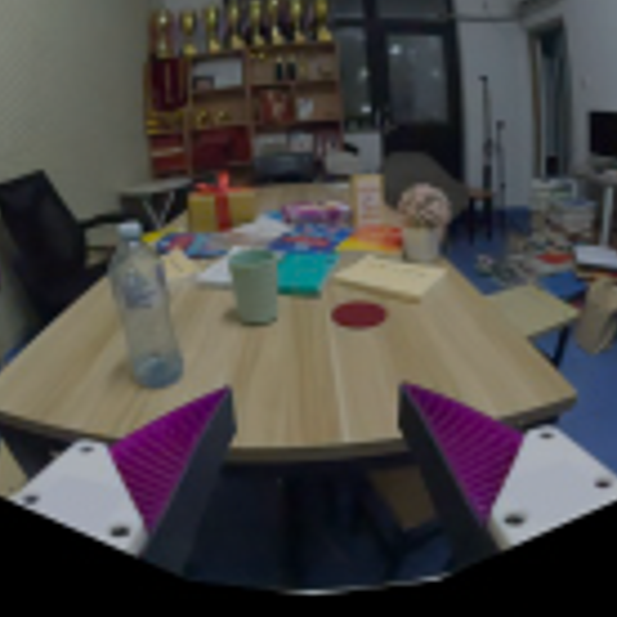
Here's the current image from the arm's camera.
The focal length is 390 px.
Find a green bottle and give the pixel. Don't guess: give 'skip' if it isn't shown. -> skip
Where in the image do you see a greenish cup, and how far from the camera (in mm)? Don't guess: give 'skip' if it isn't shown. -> (252, 292), 614 millimeters
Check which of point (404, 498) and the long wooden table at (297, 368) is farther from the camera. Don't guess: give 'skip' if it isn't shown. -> point (404, 498)
